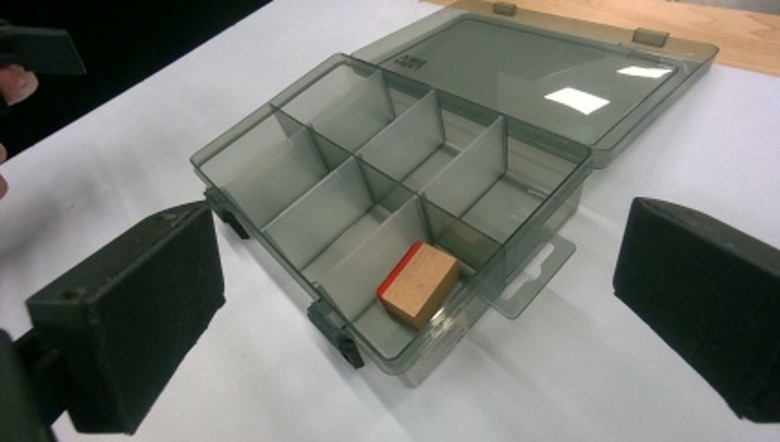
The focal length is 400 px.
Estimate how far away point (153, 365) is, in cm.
6.2
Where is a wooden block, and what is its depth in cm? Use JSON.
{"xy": [418, 284], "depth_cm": 18.6}
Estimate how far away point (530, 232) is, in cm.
16.5
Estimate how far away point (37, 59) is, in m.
0.240
